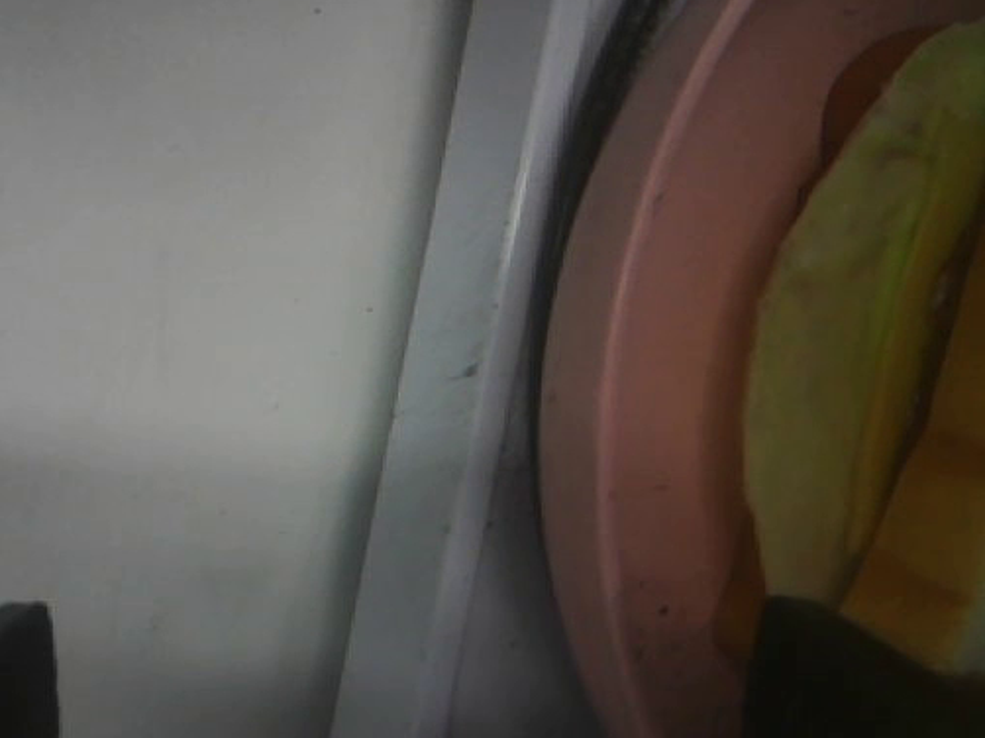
### Quick check: fingertips to the pink plate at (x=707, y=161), along the approach axis, how far in millimetres? Number only.
96

### How much should the claw move across and up or down to aim at the pink plate in millimetres?
61 to the right and 50 up

